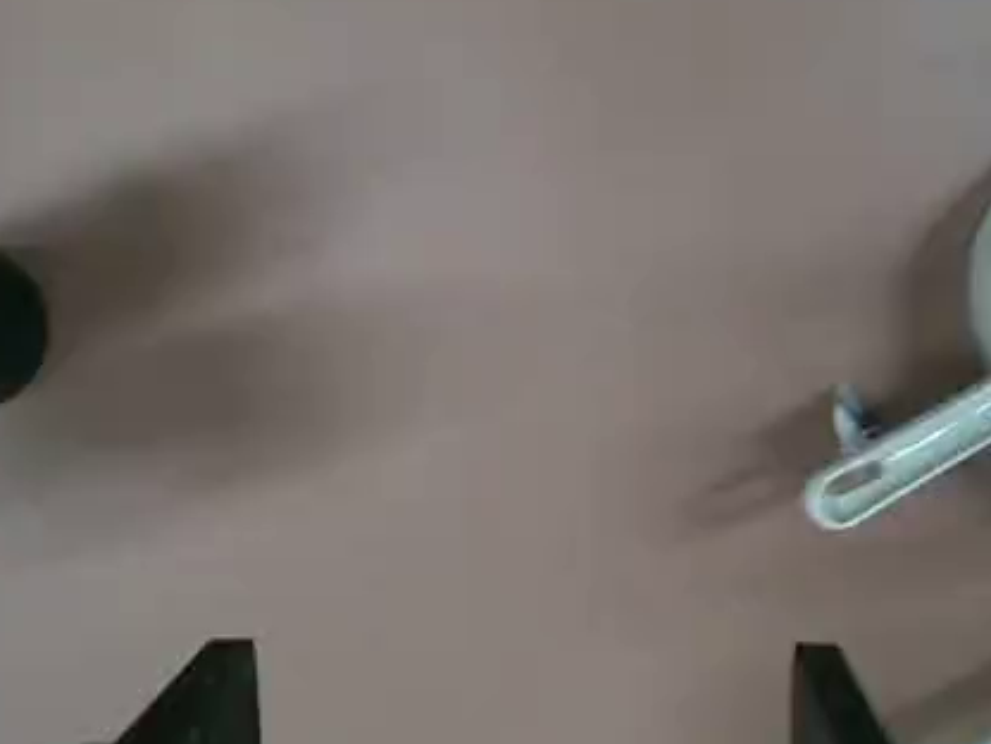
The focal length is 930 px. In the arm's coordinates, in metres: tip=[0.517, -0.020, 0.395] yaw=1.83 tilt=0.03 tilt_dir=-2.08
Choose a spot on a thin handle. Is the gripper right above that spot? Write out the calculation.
Thin handle: at (918, 451)
Spot straight below the gripper: (594, 374)
Error right in the image ~ 0.172 m
Error up in the image ~ -0.032 m
Image right, in the arm's axes = (cos(yaw), sin(yaw)) = (cos(1.83), sin(1.83)) = (-0.256, 0.967)
Image up, in the arm's axes = (-sin(yaw), cos(yaw)) = (-0.967, -0.256)
Move = error right * image right + error up * image up = 0.172 * (-0.256, 0.967) + (-0.032) * (-0.967, -0.256) = (-0.013, 0.175) m
New position = tip + move = (0.517, -0.020) + (-0.013, 0.175) = (0.504, 0.155) m
Distance to move = sqrt((-0.013)**2 + 0.175**2) = 0.175 m
Lined up (within 0.02 m)? 0.175 >= 0.02, so no
